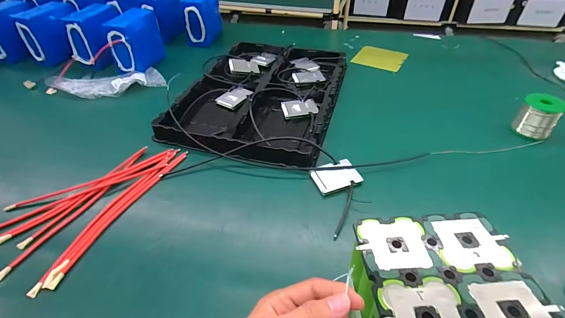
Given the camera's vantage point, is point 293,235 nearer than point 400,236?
No

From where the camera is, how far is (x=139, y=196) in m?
0.538

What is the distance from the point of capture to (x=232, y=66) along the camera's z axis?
0.836 m

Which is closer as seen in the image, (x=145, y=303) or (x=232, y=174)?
(x=145, y=303)

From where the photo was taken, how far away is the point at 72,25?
787 millimetres

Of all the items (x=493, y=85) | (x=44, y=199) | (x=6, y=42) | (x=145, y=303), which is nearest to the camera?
(x=145, y=303)

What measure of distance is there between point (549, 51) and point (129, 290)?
4.136 ft

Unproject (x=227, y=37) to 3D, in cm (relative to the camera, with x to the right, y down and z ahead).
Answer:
(-19.8, -43.6, 108.4)

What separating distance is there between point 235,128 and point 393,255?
414mm

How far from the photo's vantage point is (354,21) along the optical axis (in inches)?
104.44

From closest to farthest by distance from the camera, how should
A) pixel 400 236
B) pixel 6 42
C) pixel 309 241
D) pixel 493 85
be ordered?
pixel 400 236 < pixel 309 241 < pixel 493 85 < pixel 6 42

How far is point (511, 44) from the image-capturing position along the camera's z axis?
0.987 metres

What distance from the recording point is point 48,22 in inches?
33.06

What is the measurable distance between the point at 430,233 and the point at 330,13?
1490 mm

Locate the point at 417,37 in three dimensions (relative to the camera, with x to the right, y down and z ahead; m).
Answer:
(0.474, -0.425, 1.061)

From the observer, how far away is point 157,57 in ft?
2.937

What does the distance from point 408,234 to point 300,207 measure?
0.765 feet

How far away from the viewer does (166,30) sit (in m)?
0.958

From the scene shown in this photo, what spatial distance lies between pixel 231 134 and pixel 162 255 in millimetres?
251

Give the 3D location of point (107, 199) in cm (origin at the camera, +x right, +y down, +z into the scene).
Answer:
(-30.2, 6.9, 52.3)

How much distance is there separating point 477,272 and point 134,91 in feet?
2.667

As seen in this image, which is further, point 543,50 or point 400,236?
point 543,50

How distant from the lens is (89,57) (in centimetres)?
85.7
